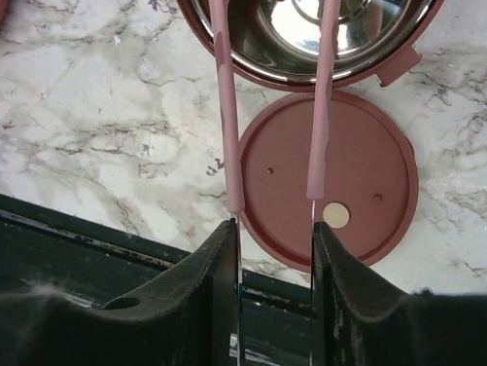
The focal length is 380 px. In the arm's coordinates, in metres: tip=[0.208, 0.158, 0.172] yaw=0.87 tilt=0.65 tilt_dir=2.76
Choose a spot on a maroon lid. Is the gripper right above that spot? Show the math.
Maroon lid: at (372, 179)
Where the gripper would land: (334, 155)
Error right in the picture ≈ 0.030 m
Error up in the picture ≈ -0.018 m
Picture right, in the arm's axes = (cos(yaw), sin(yaw)) = (cos(0.87), sin(0.87)) = (0.645, 0.764)
Picture up, in the arm's axes = (-sin(yaw), cos(yaw)) = (-0.764, 0.645)
Move = error right · picture right + error up · picture up = 0.030 · (0.645, 0.764) + (-0.018) · (-0.764, 0.645) = (0.033, 0.011) m
Goal = tip + move = (0.208, 0.158) + (0.033, 0.011) = (0.241, 0.169) m
Distance to move = √(0.033² + 0.011²) = 0.035 m
Lined up (within 0.02 m)? 0.035 ≥ 0.02, so no
